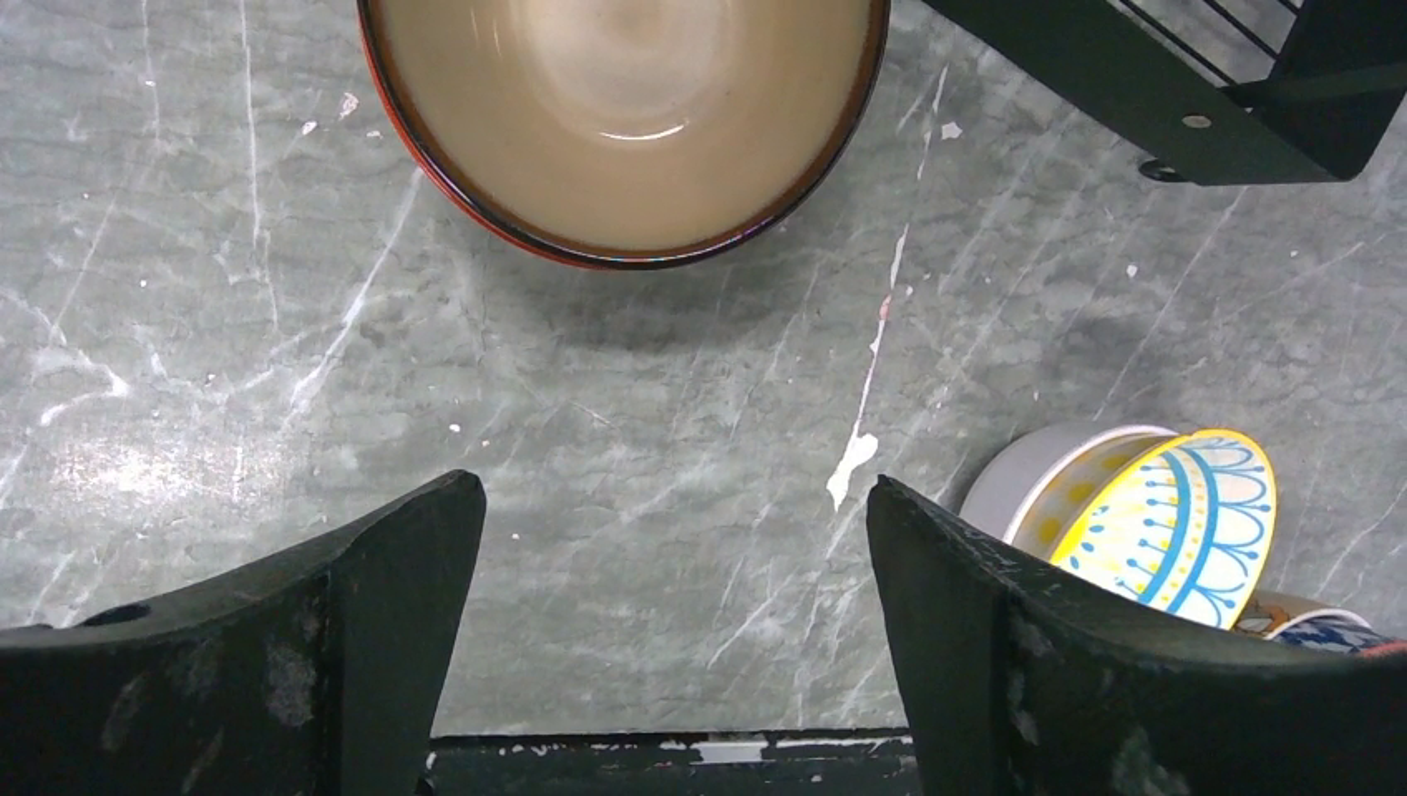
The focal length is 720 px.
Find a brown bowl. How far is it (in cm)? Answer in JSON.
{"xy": [628, 125], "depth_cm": 20.3}
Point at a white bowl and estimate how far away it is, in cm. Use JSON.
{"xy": [1032, 460], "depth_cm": 26.7}
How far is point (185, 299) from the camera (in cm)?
20.6
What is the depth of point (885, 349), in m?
0.281
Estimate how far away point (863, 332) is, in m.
0.276
